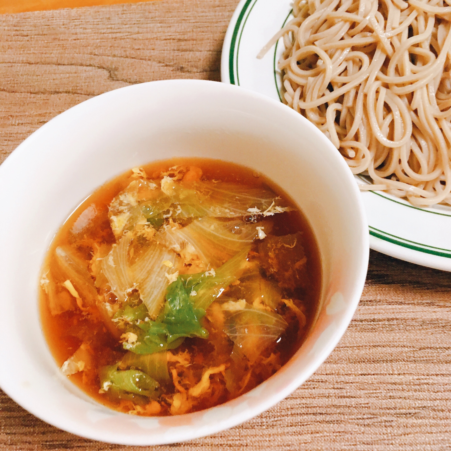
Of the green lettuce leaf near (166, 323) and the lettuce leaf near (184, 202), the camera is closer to the green lettuce leaf.
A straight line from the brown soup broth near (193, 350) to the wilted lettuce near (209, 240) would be 39 mm long.
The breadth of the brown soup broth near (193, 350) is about 95 mm.
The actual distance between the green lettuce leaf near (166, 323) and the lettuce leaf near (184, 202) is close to 49 mm.
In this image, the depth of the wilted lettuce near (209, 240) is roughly 181 mm.
